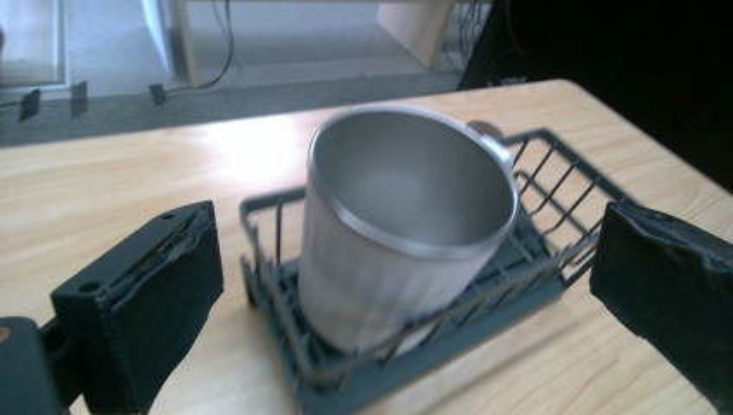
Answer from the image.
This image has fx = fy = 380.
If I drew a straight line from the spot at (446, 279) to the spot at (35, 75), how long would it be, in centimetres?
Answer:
186.3 centimetres
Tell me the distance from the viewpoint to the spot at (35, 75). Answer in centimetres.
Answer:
139.8 centimetres
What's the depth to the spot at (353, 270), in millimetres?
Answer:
144 millimetres
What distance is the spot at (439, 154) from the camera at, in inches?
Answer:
7.5 inches
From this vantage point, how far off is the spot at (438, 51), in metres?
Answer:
1.964 metres
